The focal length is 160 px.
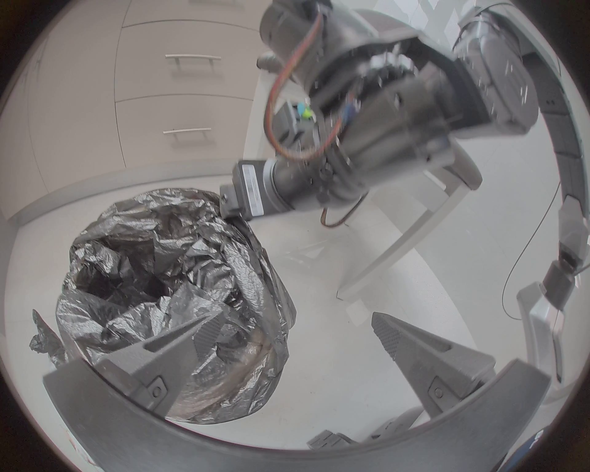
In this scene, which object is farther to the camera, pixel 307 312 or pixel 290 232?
pixel 290 232

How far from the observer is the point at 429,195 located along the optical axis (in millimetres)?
197

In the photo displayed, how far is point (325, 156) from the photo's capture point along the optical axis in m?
0.08

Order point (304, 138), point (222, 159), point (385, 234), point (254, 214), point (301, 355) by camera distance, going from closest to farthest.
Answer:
point (304, 138)
point (254, 214)
point (301, 355)
point (222, 159)
point (385, 234)

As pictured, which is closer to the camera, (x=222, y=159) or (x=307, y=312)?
(x=307, y=312)

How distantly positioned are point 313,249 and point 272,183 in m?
0.45

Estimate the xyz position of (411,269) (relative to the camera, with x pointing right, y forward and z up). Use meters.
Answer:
(0.596, 0.691, -0.168)

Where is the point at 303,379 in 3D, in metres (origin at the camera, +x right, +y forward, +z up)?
(0.018, 0.292, -0.335)

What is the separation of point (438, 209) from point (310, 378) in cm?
44.0

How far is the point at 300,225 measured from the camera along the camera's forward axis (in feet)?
2.03

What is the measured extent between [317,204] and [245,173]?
0.06m

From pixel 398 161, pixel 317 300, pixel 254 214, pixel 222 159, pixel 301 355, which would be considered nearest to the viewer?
pixel 398 161

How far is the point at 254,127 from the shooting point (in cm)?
21.6

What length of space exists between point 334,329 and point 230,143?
71.0 cm

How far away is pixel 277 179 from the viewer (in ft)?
0.40

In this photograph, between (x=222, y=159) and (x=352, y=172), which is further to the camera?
(x=222, y=159)

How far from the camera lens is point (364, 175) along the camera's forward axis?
3.05 inches

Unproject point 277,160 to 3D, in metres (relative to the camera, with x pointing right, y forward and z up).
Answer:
(-0.015, 0.125, 0.064)

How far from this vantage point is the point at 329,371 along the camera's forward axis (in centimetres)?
31.9

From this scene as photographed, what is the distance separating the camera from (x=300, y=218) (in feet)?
2.13

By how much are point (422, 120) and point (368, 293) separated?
1.886 feet

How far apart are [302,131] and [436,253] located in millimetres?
1009

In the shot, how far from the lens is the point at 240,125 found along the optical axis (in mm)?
477
